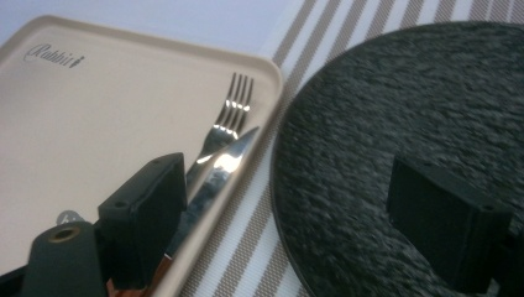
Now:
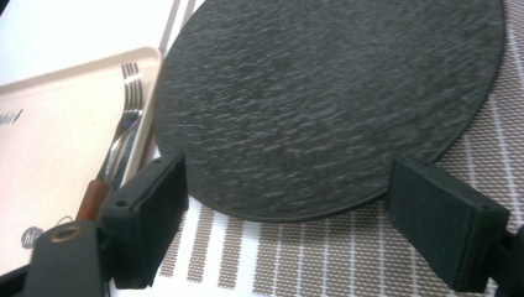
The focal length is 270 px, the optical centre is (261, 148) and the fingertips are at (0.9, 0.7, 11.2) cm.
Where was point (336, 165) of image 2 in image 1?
out of view
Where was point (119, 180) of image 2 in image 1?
[196, 207]
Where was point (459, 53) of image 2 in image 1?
out of view
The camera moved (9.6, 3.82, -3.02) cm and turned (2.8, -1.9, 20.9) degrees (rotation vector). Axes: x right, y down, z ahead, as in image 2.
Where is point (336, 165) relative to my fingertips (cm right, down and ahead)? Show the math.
Match in image 1: out of view, so can't triangulate
Depth: about 13.0 cm
Right of the camera = (x - centre x) * depth / focal length = (336 - 261) * 13.0 / 270 = 3.6 cm
Down from the camera = (y - centre y) * depth / focal length = (165 - 148) * 13.0 / 270 = 0.8 cm
Offset = (right, down, depth) - fingertips = (3.6, 0.8, 13.0) - (0.9, 0.7, 11.2) = (2.7, 0.1, 1.8) cm
If I closed now, would that point be between the fingertips? no
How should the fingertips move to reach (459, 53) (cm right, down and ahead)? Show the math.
Match in image 1: out of view, so can't triangulate
Depth: about 11.9 cm
Right of the camera = (x - centre x) * depth / focal length = (459 - 261) * 11.9 / 270 = 8.7 cm
Down from the camera = (y - centre y) * depth / focal length = (53 - 148) * 11.9 / 270 = -4.2 cm
Offset = (right, down, depth) - fingertips = (8.7, -4.2, 11.9) - (0.9, 0.7, 11.2) = (7.8, -4.9, 0.7) cm
If I closed now, would that point be between the fingertips? no
